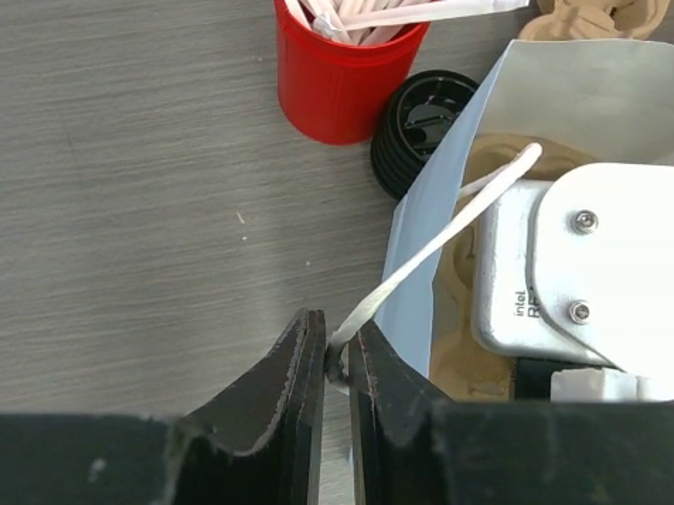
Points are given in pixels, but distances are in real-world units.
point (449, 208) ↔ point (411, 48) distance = 0.200 m
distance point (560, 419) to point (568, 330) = 0.095 m
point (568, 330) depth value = 0.121 m
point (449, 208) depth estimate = 0.196 m
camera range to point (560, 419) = 0.034 m
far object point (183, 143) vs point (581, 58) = Point (183, 143)
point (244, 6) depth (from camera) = 0.499 m
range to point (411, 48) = 0.358 m
